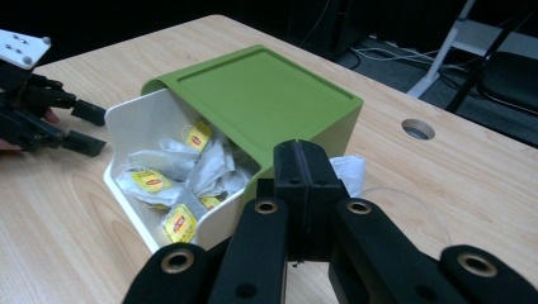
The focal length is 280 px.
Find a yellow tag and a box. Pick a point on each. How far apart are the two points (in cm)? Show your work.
Yellow tag: at (150, 180), depth ~ 24.9 cm
Box: at (264, 99), depth ~ 23.5 cm
Offset across the image ~ 12.5 cm
Depth offset = 24.9 - 23.5 = 1.4 cm
Distance = sqrt(offset across the image**2 + depth offset**2) = sqrt(12.5**2 + 1.4**2) = 12.6 cm
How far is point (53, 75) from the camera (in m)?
0.46
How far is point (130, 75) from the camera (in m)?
0.47
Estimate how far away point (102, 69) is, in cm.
48.4
